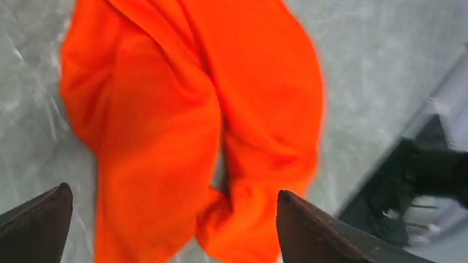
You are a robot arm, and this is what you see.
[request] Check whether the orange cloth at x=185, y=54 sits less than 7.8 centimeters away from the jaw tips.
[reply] No.
